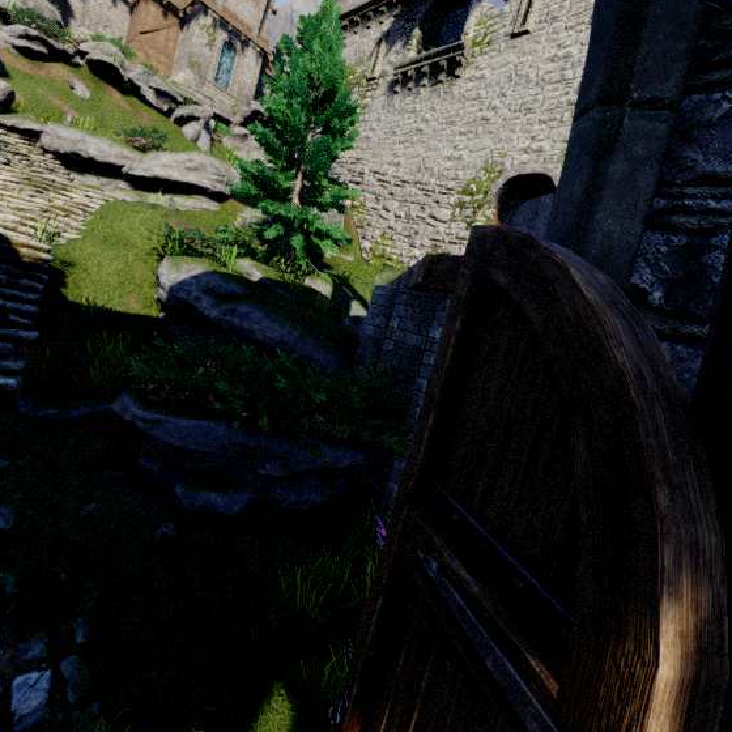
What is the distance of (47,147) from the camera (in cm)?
1525

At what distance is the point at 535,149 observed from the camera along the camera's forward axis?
1585 cm

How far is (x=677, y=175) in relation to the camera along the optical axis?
206 cm

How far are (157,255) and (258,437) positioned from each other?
8.01 metres

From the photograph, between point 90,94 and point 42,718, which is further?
point 90,94

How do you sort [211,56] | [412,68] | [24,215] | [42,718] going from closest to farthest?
[42,718]
[24,215]
[412,68]
[211,56]

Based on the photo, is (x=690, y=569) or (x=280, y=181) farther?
(x=280, y=181)

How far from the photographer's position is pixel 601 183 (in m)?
2.07

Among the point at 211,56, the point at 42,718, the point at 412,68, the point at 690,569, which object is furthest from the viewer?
the point at 211,56

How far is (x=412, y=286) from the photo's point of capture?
5.92 meters

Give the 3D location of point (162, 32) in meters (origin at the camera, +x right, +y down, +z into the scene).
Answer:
(-16.66, -27.31, 32.32)

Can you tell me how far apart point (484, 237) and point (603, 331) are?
86cm

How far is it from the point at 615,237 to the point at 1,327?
823 cm

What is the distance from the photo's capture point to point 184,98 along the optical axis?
30.8 metres

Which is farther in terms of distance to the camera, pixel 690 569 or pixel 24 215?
pixel 24 215

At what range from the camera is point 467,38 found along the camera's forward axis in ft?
59.5

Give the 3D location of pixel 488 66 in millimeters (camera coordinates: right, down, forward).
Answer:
(5208, -12883, 17537)

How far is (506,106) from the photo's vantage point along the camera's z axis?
16.8 metres

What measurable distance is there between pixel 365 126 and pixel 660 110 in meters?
23.4

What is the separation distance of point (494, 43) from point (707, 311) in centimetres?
2094

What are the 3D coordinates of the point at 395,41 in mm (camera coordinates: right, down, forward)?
(1516, -17162, 21342)

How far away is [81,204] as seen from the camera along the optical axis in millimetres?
12029

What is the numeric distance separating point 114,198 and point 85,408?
955 cm
